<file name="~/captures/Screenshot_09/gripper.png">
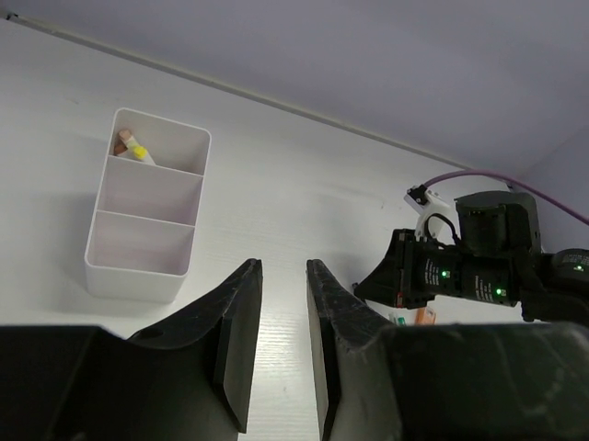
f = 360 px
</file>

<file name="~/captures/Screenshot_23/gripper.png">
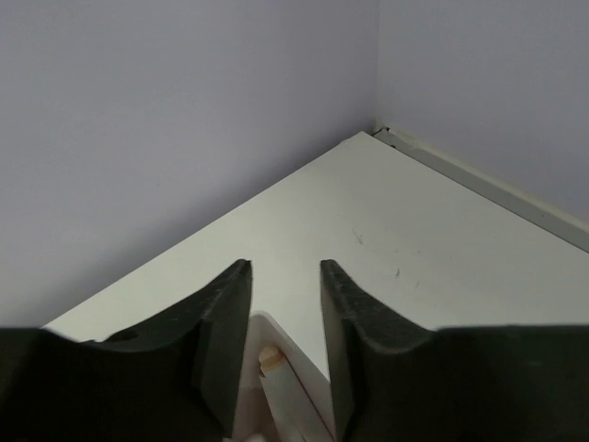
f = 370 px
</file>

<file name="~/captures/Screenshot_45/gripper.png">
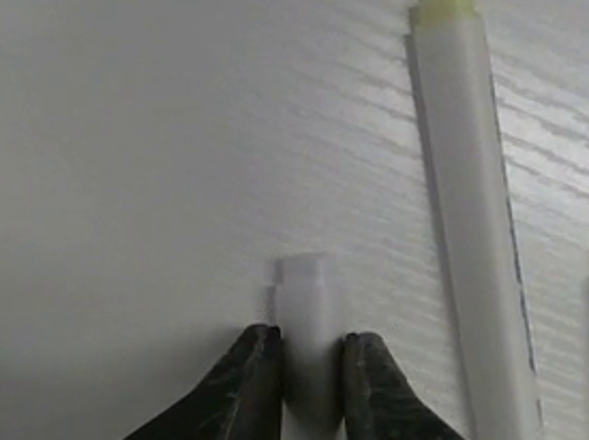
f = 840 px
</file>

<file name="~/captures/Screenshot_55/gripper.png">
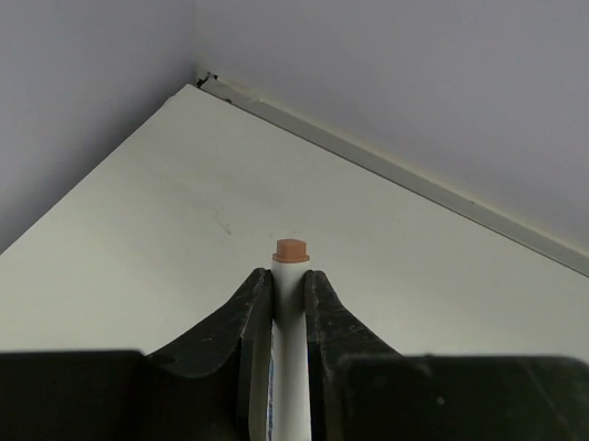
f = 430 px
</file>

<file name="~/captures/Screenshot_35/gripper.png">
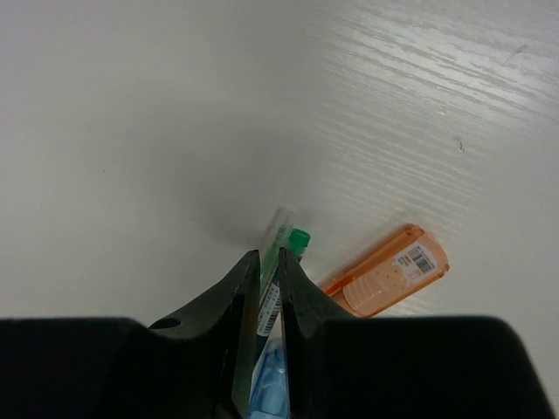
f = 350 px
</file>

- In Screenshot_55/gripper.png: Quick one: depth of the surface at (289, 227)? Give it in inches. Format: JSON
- {"value_in": 14.8}
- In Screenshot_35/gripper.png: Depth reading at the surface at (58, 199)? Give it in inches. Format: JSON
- {"value_in": 7.0}
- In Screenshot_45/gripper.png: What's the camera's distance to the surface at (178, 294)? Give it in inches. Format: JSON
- {"value_in": 6.1}
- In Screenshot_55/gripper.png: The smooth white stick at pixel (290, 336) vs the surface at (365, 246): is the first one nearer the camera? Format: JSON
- {"value": true}
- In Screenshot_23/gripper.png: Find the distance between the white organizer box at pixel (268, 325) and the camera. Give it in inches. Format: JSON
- {"value_in": 7.0}
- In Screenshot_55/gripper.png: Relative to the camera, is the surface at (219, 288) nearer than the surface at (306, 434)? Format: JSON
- {"value": false}
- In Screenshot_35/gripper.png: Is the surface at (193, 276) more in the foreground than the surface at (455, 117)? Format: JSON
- {"value": false}
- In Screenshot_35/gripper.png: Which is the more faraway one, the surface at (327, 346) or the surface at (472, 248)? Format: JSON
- {"value": "surface at (472, 248)"}
